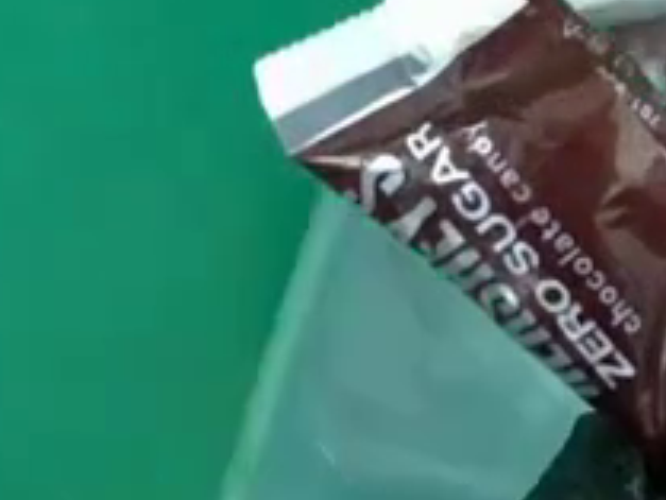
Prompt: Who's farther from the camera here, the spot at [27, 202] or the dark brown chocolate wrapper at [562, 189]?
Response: the spot at [27, 202]

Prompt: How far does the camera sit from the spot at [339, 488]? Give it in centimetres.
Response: 23.0cm

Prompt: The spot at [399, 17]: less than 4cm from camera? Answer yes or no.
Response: no

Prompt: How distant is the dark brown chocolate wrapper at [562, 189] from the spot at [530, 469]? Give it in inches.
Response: 6.4in

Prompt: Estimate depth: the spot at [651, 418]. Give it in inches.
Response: 3.6in

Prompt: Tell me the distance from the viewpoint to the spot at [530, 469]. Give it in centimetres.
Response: 24.1cm

